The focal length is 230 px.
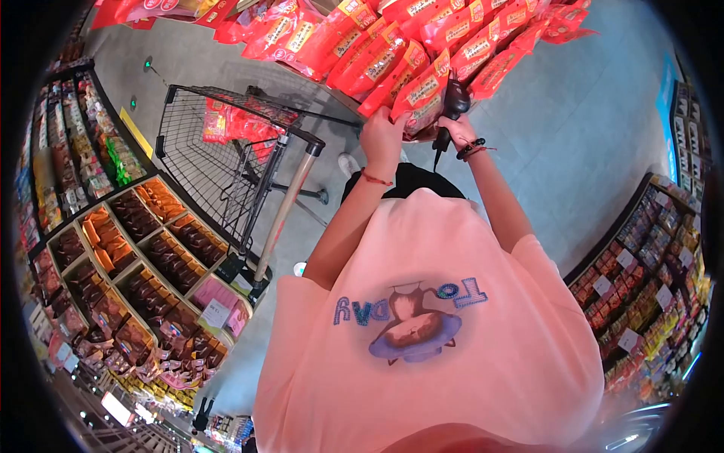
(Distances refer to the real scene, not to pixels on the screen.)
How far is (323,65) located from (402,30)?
6.18 inches

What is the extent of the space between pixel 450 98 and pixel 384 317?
413mm

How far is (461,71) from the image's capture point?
353 mm

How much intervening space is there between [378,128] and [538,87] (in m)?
1.374

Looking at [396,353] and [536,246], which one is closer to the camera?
[396,353]

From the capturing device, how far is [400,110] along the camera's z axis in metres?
0.354

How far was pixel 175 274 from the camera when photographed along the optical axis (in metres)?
1.080

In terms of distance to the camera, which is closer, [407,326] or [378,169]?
[407,326]

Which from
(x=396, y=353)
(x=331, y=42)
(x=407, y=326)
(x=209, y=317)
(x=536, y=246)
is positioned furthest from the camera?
(x=209, y=317)

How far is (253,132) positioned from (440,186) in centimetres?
76.4

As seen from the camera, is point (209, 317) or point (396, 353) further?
point (209, 317)

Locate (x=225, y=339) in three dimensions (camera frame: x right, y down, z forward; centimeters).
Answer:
(-84.1, 66.7, 106.7)

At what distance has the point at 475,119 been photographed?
1.139 m

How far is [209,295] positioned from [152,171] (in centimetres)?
152.4

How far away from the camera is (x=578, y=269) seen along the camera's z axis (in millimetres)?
1388

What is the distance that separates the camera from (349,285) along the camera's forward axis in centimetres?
25.7

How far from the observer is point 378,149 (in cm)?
35.4

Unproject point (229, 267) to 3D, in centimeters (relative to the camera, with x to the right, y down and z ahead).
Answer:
(-100.0, 30.1, 144.8)

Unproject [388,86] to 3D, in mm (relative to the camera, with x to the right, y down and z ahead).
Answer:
(34, -230, 332)

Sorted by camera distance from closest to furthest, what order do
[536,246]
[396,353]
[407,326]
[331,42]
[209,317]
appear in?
1. [396,353]
2. [407,326]
3. [536,246]
4. [331,42]
5. [209,317]

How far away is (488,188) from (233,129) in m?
1.008

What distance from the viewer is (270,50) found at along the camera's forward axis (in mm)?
351

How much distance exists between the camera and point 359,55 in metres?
0.323
